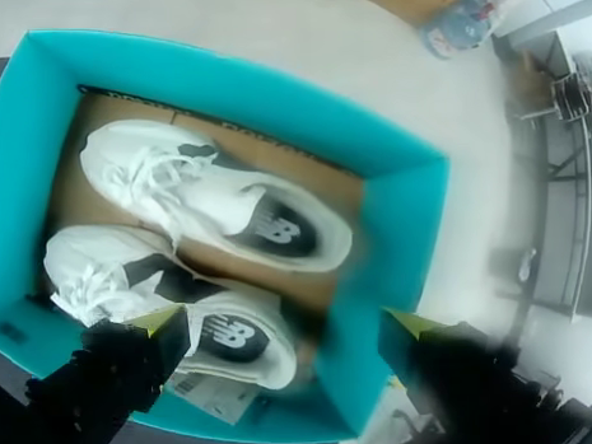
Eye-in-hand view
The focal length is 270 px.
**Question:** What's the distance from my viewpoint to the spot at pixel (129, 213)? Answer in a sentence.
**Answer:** In this image, the depth of the spot at pixel (129, 213) is roughly 26.5 cm.

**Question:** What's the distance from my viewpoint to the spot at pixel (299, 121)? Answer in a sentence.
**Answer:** In this image, the depth of the spot at pixel (299, 121) is roughly 22.8 cm.

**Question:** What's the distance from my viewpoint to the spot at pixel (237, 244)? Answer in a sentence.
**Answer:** In this image, the depth of the spot at pixel (237, 244) is roughly 20.8 cm.

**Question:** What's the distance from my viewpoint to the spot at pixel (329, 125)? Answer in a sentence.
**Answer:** In this image, the depth of the spot at pixel (329, 125) is roughly 21.8 cm.

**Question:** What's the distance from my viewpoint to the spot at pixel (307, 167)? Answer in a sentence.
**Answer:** In this image, the depth of the spot at pixel (307, 167) is roughly 32.2 cm.

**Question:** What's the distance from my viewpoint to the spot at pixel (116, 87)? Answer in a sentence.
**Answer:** In this image, the depth of the spot at pixel (116, 87) is roughly 22.1 cm.

